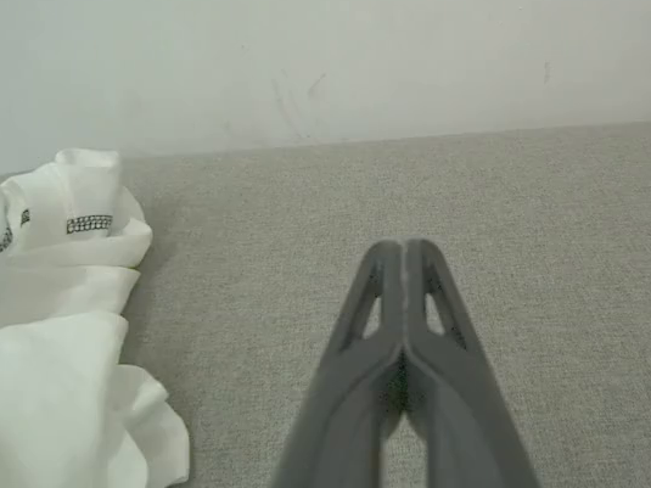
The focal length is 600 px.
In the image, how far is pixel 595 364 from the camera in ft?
0.83

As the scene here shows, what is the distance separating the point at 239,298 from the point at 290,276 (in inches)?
1.09

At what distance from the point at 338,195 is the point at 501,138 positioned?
0.14 meters

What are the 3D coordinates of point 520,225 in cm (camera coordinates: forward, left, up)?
(33.3, -11.0, 0.9)

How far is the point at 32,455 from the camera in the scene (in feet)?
0.72

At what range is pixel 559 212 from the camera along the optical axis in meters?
0.34

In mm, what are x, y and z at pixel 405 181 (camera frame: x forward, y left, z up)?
(393, -52, 40)

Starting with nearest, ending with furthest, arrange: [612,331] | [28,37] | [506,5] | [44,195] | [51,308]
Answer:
[612,331], [51,308], [44,195], [506,5], [28,37]

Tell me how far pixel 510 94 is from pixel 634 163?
0.20 m

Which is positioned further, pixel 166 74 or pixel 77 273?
pixel 166 74

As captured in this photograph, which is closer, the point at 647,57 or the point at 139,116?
the point at 647,57

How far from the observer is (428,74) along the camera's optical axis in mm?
552

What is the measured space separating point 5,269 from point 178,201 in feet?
0.46

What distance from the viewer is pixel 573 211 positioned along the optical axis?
13.31 inches

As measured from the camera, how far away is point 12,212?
1.030 ft

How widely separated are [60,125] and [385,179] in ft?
1.24

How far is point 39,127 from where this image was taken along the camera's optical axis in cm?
62.7

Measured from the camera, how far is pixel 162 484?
24.7 cm

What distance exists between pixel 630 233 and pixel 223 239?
234 mm

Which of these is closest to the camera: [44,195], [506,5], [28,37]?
[44,195]

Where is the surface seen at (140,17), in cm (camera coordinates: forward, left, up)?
(54.3, 16.4, 20.0)

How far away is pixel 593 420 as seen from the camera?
0.23 metres
